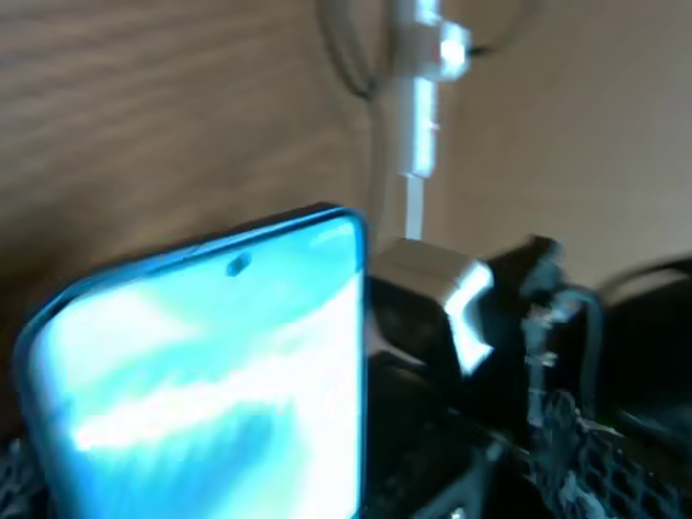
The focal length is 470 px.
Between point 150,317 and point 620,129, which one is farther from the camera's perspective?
point 620,129

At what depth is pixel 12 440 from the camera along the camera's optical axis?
0.236ft

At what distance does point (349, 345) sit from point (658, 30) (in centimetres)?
82.2

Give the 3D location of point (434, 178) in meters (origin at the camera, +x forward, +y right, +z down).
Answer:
(0.751, 0.139, -0.129)

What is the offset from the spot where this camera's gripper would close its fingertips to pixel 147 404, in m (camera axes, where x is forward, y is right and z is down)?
(-0.016, -0.028, -0.009)

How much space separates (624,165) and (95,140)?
846mm

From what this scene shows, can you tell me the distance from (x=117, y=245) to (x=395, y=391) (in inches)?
4.71

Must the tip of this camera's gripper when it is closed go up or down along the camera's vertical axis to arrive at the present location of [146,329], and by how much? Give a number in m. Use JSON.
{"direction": "up", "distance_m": 0.022}

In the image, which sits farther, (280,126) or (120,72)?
(280,126)

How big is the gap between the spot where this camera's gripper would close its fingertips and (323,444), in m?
0.026

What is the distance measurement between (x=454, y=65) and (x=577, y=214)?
51.0 centimetres

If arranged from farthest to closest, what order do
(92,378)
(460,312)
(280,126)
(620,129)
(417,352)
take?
(620,129)
(280,126)
(417,352)
(460,312)
(92,378)

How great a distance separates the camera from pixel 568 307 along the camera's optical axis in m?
0.168

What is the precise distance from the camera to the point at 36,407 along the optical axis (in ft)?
0.218

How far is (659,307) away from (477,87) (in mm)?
708

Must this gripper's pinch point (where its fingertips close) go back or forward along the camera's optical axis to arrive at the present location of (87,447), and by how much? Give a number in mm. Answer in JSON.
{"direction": "back", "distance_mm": 23}

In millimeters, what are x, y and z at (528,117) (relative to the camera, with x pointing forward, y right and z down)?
(806, 307, -240)

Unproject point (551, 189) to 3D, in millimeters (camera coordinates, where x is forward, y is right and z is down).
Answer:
(839, 360, -123)

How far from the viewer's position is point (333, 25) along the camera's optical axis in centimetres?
29.8

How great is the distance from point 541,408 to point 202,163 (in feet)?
0.531

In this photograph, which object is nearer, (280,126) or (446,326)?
(446,326)

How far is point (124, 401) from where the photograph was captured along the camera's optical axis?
0.248 ft

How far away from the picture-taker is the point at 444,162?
32.37 inches

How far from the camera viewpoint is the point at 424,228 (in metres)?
0.706

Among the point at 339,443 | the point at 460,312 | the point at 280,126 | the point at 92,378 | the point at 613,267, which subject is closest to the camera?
the point at 92,378

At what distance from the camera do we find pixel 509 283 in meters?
0.152

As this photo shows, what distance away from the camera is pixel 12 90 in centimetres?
11.4
